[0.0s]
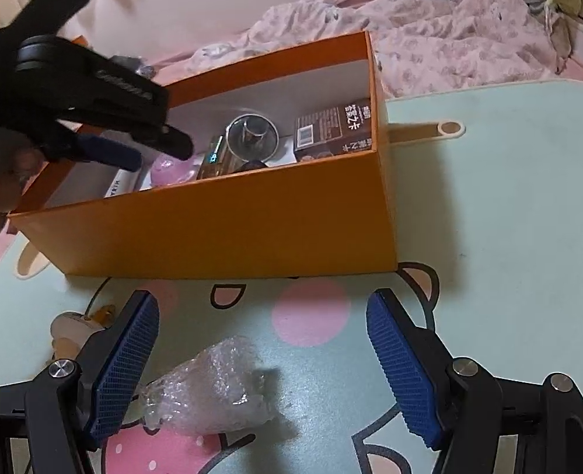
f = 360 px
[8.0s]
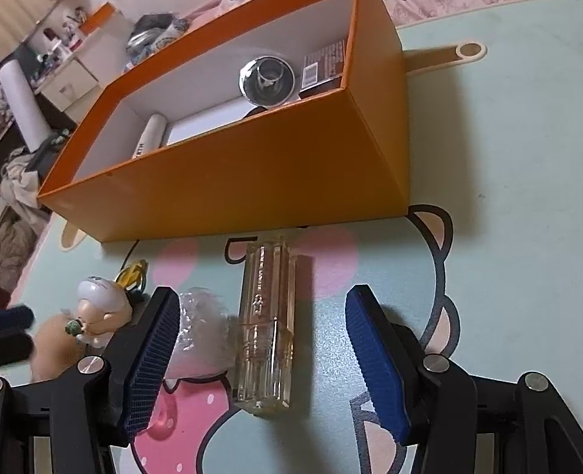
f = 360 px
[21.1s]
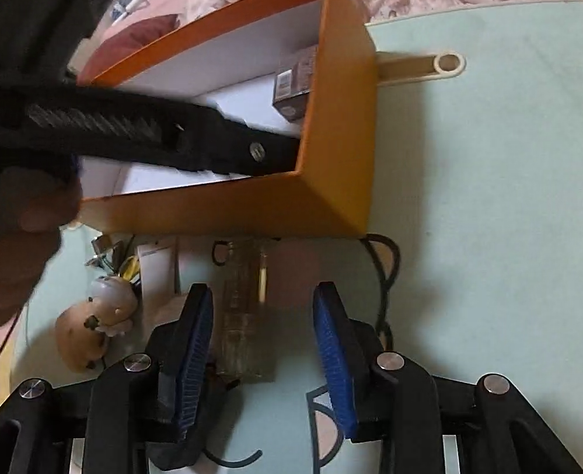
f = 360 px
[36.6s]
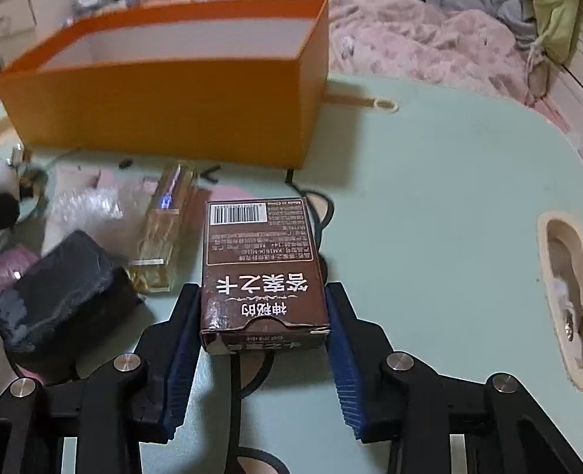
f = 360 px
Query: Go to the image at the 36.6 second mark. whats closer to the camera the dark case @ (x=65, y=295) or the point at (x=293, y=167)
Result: the dark case @ (x=65, y=295)
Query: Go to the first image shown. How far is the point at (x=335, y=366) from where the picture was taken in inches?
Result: 5.4 in
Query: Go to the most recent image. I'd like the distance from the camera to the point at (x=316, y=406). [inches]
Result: 4.6 in
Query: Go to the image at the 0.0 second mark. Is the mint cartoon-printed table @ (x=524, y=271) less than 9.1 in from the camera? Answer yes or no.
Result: yes
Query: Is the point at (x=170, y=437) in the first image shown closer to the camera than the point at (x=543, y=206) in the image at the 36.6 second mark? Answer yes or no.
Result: yes
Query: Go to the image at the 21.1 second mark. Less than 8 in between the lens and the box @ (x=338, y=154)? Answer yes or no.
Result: yes
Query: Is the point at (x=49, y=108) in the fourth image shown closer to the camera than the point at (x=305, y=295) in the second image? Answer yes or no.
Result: no
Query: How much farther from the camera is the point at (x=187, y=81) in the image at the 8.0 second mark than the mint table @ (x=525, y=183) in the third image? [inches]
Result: 4.5 in
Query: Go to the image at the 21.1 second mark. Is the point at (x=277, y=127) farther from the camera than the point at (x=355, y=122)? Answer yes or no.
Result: yes
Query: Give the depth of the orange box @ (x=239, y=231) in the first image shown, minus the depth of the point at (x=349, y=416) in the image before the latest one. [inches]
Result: 3.2 in
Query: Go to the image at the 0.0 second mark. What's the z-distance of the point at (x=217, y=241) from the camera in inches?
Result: 6.3 in
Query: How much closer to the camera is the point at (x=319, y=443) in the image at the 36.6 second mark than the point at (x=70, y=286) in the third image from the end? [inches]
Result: 5.9 in
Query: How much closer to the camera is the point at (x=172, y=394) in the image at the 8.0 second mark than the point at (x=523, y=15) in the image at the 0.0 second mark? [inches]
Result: 20.7 in
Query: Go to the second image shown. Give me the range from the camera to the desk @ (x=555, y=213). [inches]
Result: 4.2 in
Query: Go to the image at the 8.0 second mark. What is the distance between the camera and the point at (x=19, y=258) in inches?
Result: 65.1 in
